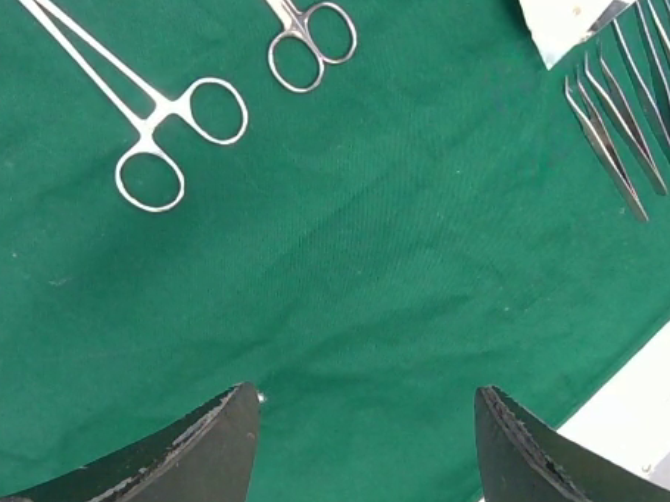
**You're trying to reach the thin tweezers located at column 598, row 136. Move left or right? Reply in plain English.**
Compared with the jaws, the thin tweezers located at column 598, row 136 is off to the right.

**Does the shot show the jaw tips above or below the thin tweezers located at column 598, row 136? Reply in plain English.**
In the shot, the jaw tips are below the thin tweezers located at column 598, row 136.

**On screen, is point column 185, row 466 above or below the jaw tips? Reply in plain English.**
In the frame, point column 185, row 466 is below the jaw tips.

